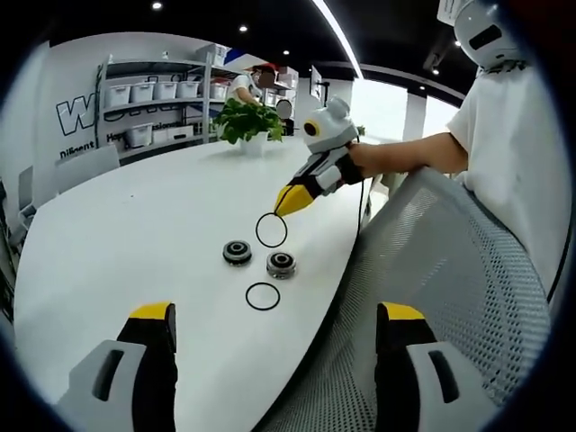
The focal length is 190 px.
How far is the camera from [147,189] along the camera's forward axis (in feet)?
1.602

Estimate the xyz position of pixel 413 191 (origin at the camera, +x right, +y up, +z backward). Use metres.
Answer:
(0.222, 0.049, -0.271)

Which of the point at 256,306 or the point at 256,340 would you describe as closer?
the point at 256,340

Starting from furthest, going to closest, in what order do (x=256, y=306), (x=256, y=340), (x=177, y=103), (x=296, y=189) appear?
(x=177, y=103)
(x=296, y=189)
(x=256, y=306)
(x=256, y=340)

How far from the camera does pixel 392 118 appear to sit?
4282 millimetres

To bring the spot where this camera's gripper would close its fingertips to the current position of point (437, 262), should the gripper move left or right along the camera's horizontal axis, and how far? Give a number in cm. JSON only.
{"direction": "right", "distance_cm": 15.0}

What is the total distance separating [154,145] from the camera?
1.732 meters

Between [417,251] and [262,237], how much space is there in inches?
9.89

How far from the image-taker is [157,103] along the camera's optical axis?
1490 mm

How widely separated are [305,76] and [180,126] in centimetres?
458.9

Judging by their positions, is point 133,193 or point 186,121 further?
point 186,121

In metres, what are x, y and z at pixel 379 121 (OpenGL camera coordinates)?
(2.754, 2.877, -4.515)

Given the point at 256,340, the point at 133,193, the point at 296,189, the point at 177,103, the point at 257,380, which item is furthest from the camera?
the point at 177,103

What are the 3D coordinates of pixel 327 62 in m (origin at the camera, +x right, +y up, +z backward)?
(1.136, 4.207, -3.713)

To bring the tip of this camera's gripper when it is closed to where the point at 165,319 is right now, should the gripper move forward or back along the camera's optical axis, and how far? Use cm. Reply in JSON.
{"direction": "back", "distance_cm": 3.9}

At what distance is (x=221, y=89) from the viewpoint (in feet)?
7.400

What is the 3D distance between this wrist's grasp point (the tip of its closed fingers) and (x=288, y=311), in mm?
110

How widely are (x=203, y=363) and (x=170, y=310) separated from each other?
10.7 centimetres

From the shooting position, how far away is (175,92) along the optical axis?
1.627 metres

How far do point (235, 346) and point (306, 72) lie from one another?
6338mm

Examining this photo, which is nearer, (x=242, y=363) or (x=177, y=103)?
(x=242, y=363)

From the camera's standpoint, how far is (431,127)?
3.750 meters

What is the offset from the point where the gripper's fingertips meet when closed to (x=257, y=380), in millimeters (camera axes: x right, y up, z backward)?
(-29, -96, -19)

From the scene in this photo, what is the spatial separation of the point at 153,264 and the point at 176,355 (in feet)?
0.525

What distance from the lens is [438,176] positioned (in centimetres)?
21.3

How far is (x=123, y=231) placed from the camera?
0.298 metres

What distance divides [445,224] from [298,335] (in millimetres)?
213
